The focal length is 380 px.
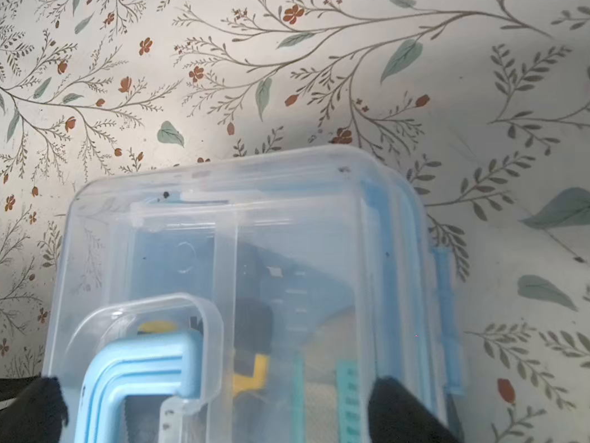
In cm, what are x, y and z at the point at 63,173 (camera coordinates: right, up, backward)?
(-22.9, 4.4, -33.1)

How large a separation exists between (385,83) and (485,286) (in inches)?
4.95

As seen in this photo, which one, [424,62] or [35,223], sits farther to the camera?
[35,223]

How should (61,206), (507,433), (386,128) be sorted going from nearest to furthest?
(507,433)
(386,128)
(61,206)

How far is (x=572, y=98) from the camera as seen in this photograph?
0.748 ft

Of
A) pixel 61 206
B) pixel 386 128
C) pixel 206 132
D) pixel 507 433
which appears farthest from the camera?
pixel 61 206

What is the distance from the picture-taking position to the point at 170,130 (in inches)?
11.87

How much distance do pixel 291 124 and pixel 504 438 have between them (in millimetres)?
197

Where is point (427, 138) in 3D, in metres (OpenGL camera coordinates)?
(0.076, 0.048, -0.244)

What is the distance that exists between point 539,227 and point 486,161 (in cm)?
4.0

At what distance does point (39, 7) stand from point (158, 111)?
26.7cm

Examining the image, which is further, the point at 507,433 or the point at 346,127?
the point at 346,127

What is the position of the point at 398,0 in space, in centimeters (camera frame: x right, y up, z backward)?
(6.8, 14.1, -26.4)

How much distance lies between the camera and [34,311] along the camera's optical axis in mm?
309

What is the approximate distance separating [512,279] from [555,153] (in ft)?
0.215

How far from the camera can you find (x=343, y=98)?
26.3 centimetres

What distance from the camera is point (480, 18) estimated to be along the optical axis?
0.248m

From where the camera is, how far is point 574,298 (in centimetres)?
21.4

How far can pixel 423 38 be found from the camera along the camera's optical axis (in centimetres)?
25.5

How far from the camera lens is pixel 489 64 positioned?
0.242m

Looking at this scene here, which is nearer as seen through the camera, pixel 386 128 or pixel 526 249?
pixel 526 249

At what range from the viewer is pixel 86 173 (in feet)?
1.053

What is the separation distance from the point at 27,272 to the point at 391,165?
331mm
